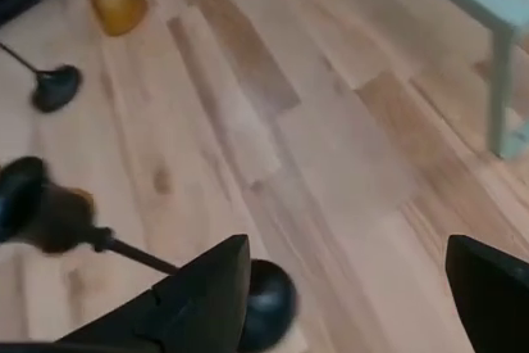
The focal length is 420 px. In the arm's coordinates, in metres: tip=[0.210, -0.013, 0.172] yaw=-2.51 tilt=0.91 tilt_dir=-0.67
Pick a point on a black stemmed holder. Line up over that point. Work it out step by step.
Black stemmed holder: at (33, 212)
Where the gripper would land: (424, 347)
Gap right in the picture ≈ -0.103 m
Gap up in the picture ≈ 0.021 m
Picture right, in the arm's axes = (cos(yaw), sin(yaw)) = (cos(-2.51), sin(-2.51)) = (-0.807, -0.590)
Picture up, in the arm's axes = (-sin(yaw), cos(yaw)) = (0.590, -0.807)
Move = gap right × picture right + gap up × picture up = -0.103 × (-0.807, -0.590) + 0.021 × (0.590, -0.807) = (0.096, 0.044) m
New position = tip + move = (0.210, -0.013) + (0.096, 0.044) = (0.306, 0.031) m
Length of the move = √(0.096² + 0.044²) = 0.106 m
Lined up to begin with (within 0.02 m)? 0.106 ≥ 0.02, so no
